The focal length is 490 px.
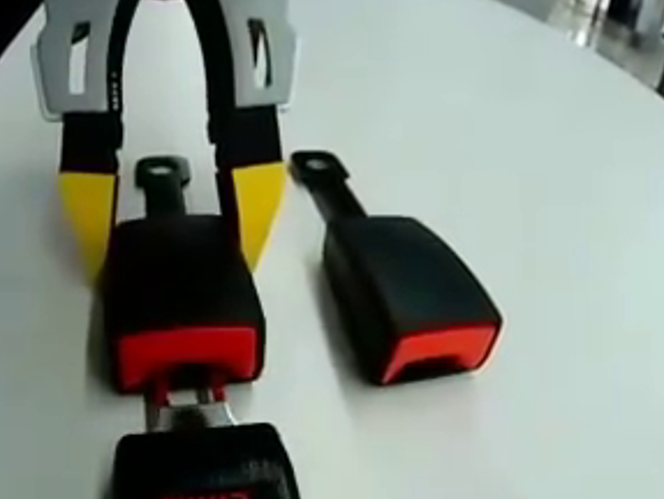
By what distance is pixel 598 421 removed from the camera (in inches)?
7.31

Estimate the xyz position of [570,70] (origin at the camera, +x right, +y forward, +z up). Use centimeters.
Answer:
(41.8, 72.1, 30.1)

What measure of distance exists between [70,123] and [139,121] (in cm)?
15.2

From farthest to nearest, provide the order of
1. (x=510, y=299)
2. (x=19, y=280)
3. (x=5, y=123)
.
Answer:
(x=5, y=123) > (x=510, y=299) > (x=19, y=280)

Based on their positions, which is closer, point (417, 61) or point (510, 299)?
point (510, 299)

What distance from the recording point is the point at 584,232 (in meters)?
0.303

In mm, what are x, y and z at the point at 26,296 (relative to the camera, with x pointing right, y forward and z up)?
(-122, 170, -17)

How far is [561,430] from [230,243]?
0.505ft

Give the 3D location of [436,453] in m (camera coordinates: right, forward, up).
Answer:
(0.040, 0.159, -0.069)

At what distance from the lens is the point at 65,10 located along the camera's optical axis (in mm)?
137

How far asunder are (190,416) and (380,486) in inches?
2.59

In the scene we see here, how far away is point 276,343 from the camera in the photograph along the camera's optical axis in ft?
0.594

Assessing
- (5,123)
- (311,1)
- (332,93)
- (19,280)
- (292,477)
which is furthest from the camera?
(311,1)

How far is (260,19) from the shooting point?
6.72 inches

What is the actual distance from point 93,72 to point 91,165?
0.113 feet

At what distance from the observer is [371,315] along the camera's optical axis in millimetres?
171

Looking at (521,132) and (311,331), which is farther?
(521,132)

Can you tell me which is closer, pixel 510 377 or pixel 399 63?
pixel 510 377

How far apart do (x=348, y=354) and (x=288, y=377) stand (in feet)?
0.086

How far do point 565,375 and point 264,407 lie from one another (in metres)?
0.138

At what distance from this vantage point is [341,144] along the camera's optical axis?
31.3 centimetres

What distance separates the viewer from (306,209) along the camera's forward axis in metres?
0.251

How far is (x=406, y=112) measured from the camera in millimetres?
380
